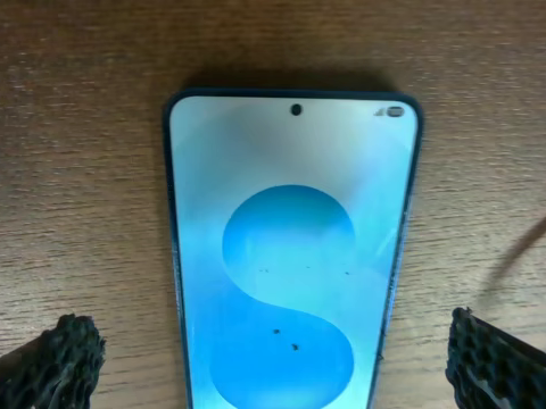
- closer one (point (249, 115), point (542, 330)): Point (249, 115)
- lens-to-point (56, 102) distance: 10.9 cm
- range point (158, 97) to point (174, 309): 7.7 cm
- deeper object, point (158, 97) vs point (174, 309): Point (174, 309)
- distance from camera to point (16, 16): 10.0 cm
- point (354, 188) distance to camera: 11.4 cm
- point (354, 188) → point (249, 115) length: 3.9 cm
